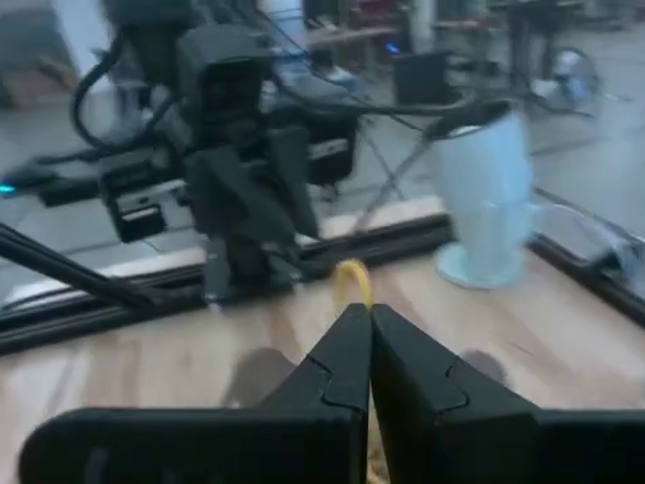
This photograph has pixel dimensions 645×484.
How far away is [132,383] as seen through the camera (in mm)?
453

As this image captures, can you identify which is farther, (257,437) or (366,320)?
(366,320)

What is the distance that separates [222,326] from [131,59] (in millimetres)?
313

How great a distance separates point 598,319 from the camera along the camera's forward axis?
1.461 feet

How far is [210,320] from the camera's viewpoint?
1.749 feet

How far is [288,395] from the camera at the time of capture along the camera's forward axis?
0.06m

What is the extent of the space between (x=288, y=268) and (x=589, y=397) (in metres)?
0.35

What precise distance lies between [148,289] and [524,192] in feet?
1.52

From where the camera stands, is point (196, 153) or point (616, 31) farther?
point (616, 31)

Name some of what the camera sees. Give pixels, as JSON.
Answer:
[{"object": "small bend", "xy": [358, 276]}]

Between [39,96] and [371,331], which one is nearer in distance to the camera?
[371,331]

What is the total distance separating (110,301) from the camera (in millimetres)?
532

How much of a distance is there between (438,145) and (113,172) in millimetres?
319

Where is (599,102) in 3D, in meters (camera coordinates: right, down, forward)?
(2.344, -1.174, 3.643)

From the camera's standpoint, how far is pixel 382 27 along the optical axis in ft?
12.31

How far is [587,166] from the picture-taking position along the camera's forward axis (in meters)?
2.76

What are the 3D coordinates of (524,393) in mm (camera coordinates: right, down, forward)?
(178, 133, 378)

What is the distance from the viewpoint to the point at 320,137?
1.095 feet
